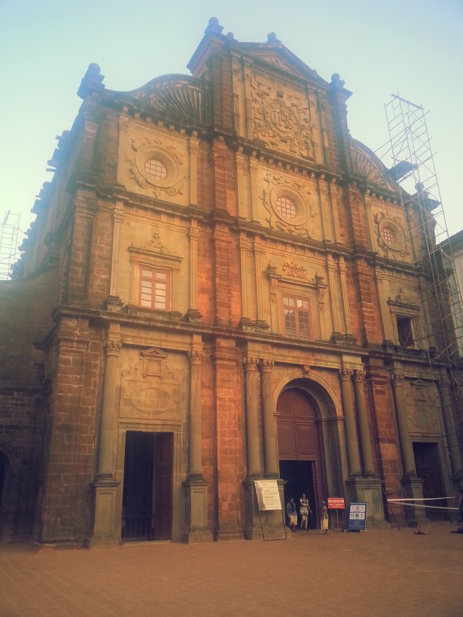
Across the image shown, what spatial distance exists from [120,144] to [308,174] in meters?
10.00

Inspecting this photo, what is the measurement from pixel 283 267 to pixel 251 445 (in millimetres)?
8426

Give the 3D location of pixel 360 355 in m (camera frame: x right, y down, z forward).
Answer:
(5.97, 2.20, 23.12)

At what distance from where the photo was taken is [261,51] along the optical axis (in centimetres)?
2686

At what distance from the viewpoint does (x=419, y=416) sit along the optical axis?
24734 millimetres

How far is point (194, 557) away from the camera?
44.2 feet

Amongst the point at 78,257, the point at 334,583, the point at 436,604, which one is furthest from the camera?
the point at 78,257

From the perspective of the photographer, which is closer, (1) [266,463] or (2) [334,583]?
(2) [334,583]

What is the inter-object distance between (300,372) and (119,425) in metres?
8.23

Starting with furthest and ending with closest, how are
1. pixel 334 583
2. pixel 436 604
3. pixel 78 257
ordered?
pixel 78 257, pixel 334 583, pixel 436 604

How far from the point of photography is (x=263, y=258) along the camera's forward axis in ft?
74.4

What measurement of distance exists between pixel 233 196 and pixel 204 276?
14.5 feet

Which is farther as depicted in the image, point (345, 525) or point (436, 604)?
point (345, 525)

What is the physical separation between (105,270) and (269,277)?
289 inches

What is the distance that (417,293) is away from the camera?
1095 inches

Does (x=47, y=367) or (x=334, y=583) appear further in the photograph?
(x=47, y=367)

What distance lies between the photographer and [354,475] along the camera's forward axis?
20.8 m

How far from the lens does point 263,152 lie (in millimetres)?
24406

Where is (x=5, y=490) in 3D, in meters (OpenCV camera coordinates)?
(-8.43, 6.79, 18.61)

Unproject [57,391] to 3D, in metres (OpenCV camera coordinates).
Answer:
(-5.74, 2.74, 16.45)

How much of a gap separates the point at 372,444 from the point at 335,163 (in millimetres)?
14809

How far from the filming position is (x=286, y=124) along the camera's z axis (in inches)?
1045

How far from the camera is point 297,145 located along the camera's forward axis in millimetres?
26594
